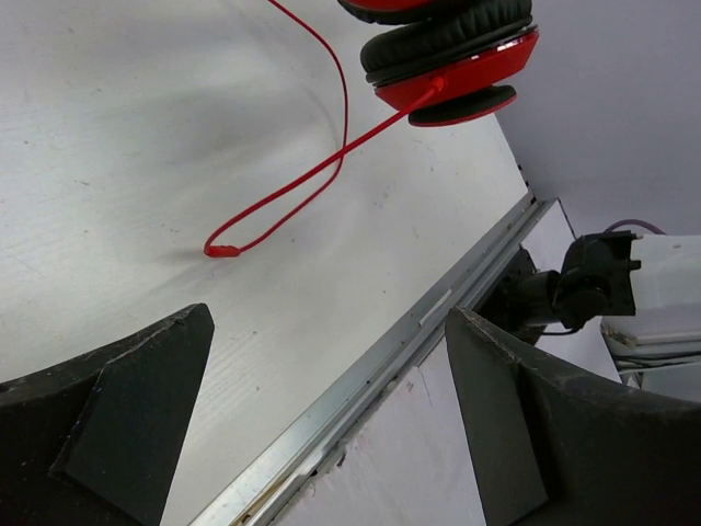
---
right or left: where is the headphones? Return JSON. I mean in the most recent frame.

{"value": "right"}

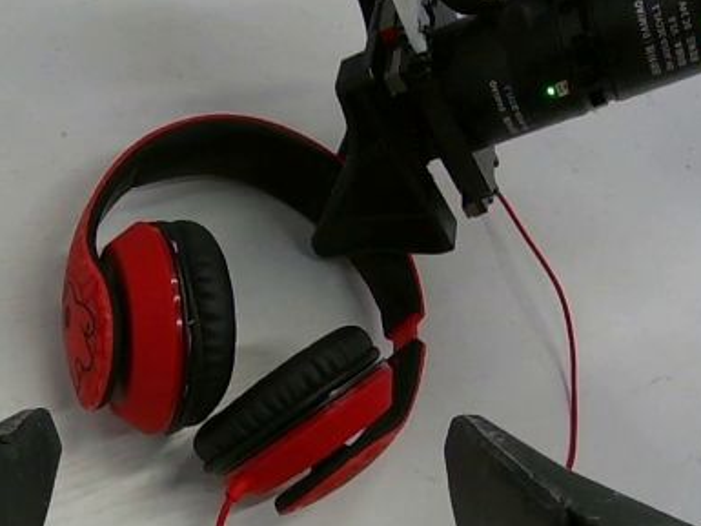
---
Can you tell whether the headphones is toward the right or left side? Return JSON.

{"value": "left"}

